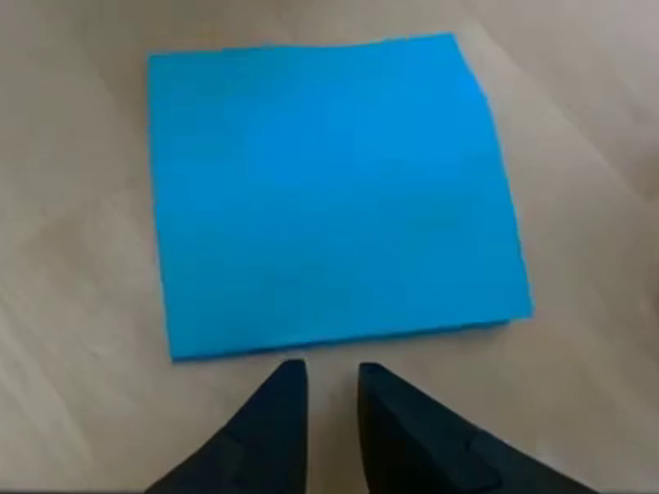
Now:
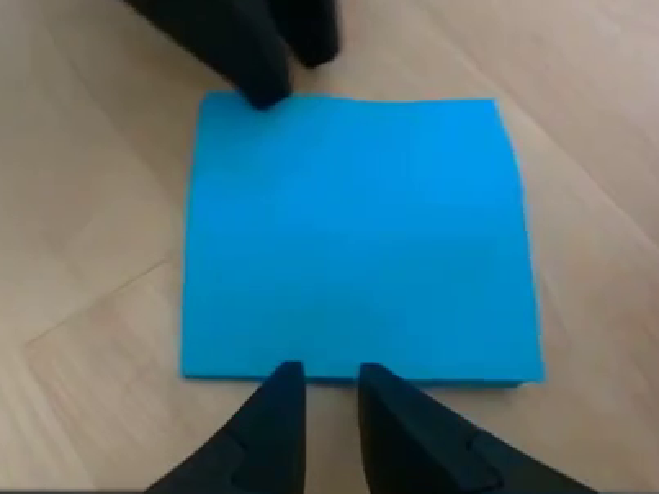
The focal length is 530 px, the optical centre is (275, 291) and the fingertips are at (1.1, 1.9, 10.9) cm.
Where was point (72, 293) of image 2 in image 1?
[33, 218]
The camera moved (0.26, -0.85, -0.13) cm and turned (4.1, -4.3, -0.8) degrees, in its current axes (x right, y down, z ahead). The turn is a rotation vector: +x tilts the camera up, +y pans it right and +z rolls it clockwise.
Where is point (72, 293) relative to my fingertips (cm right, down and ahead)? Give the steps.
In image 1: (33, 218)
Lens distortion: small
Corrected for the turn = (33, 218) rotated by (-4.1, 4.3, 0.8) degrees = (82, 255)
Disparity in y = 255 - 293 = -38 px
Pixels from centre = 255 - 291 = -36 px
Depth = (focal length * move down - pixels from centre * move ahead) / disparity = (530 * (-0.85) - (-36) * (-0.13)) / (-38) = (-450.5 - 4.68) / (-38) = -455.18 / (-38) = 12.0 cm
Right of the camera = (x - centre x) * depth / focal length = (72 - 275) * 12.0 / 530 = -4.6 cm
Down from the camera = (y - centre y) * depth / focal length = (293 - 291) * 12.0 / 530 = 0.0 cm
From the fingertips = (right, down, depth) - fingertips = (-4.6, 0.0, 12.0) - (1.1, 1.9, 10.9) = (-5.7, -1.9, 1.1) cm
Is that point where the fingertips would close? no
